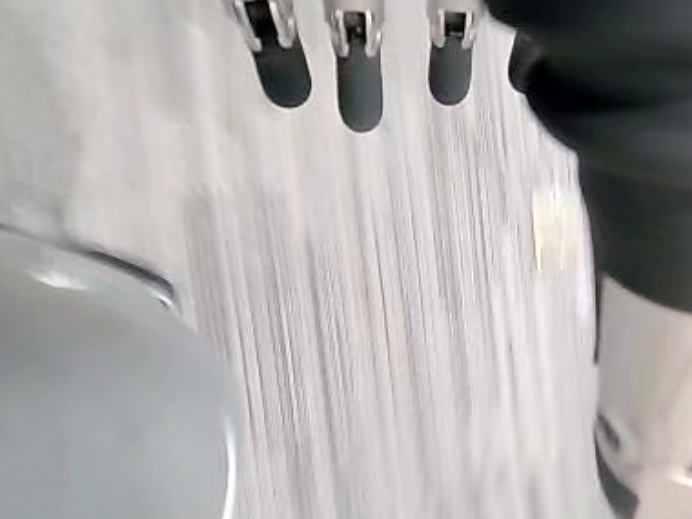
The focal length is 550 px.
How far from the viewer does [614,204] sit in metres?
0.066

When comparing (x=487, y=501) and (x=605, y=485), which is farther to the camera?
(x=487, y=501)

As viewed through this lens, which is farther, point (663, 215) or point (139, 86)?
point (139, 86)

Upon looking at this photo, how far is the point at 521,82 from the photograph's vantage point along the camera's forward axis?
7.4cm

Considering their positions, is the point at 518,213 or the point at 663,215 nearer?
the point at 663,215

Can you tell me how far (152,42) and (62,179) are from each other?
0.497 ft

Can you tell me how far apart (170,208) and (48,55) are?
161mm

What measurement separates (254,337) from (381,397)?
0.208 meters

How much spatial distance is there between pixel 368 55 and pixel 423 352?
655mm

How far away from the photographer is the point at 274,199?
635 mm

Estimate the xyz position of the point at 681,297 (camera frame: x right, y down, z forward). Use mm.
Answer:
(44, 5, 67)

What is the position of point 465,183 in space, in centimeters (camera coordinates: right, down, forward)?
(17.7, -11.5, 79.9)

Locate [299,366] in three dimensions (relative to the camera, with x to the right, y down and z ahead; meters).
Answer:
(-0.052, 0.124, 0.671)

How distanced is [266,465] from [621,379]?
62.2 cm

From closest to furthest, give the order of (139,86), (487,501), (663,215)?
(663,215) → (139,86) → (487,501)

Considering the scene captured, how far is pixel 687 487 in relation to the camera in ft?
0.278

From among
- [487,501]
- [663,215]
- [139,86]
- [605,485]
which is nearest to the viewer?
[663,215]

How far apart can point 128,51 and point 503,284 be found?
1.933 feet

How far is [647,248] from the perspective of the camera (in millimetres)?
67

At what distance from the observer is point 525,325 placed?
0.870 meters

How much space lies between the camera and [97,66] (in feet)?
1.730

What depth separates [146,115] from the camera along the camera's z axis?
55.1 cm

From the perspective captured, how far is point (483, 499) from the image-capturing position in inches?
33.19
